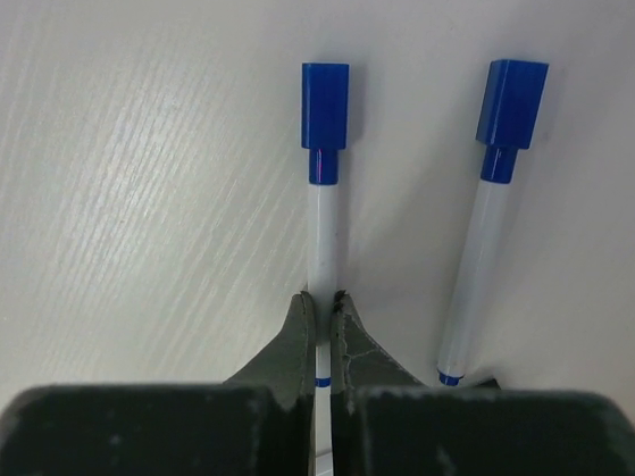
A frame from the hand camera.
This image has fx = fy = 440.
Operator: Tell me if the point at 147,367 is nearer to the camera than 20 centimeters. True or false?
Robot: True
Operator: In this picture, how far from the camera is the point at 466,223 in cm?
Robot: 14.2
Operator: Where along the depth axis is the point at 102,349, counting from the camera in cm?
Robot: 16.3
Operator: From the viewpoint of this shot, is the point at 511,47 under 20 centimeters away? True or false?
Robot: True
